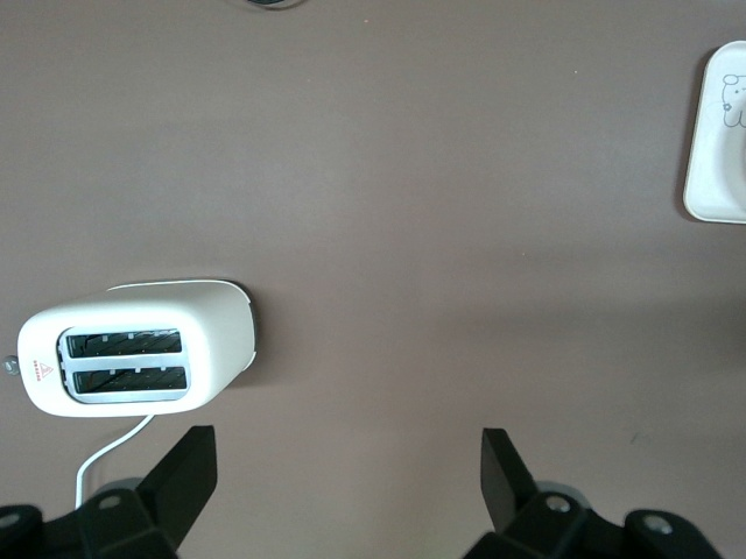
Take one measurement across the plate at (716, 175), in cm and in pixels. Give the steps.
Actual size ≈ 21.0 cm
Edges: (715, 52), (715, 220)
Size in the image = 220 − 52 = 168 px
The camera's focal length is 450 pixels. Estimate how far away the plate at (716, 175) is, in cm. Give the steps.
Distance = focal length × actual size ÷ size in the image = 450 × 21.0 ÷ 168 = 56.2 cm
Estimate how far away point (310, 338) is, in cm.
63.9
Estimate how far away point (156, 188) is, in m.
0.617
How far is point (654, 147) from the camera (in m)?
0.586
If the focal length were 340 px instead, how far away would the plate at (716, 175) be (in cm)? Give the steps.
Distance = focal length × actual size ÷ size in the image = 340 × 21.0 ÷ 168 = 42.5 cm
